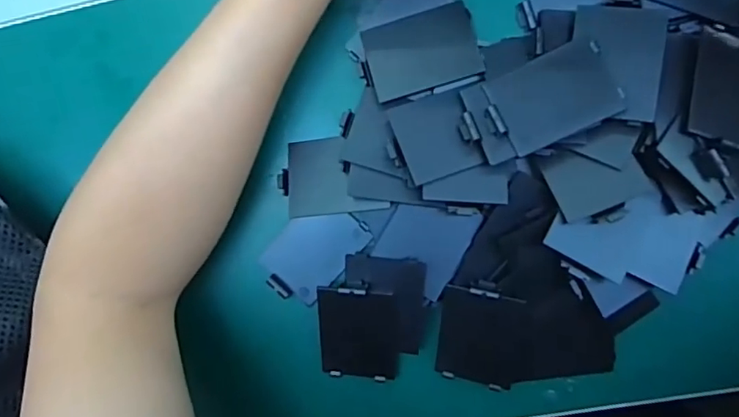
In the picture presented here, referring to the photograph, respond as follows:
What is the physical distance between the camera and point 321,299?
0.32 m

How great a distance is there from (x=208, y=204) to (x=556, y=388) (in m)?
0.23

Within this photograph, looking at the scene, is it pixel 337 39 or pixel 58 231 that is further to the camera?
pixel 337 39

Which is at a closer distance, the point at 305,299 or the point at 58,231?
the point at 58,231

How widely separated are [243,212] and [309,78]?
9.5 cm

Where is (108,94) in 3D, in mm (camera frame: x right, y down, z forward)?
(-167, -73, 347)

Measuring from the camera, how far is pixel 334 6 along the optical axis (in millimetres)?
320

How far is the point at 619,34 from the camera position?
0.936 feet

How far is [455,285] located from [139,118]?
0.19m

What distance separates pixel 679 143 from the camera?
0.28 m

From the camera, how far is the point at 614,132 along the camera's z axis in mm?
290

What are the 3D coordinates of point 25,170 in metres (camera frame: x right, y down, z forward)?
(-0.213, -0.023, 0.336)

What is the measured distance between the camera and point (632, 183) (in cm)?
28.3

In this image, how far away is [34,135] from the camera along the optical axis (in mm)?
346

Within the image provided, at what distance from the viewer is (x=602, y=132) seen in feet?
0.96

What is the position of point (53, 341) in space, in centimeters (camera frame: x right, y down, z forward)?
(-15.2, 6.4, 26.3)

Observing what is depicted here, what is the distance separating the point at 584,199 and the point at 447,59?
0.11 meters

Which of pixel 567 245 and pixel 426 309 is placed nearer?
pixel 567 245

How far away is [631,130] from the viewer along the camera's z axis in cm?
28.7

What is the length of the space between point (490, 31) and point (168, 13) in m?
0.20

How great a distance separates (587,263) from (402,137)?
119 millimetres
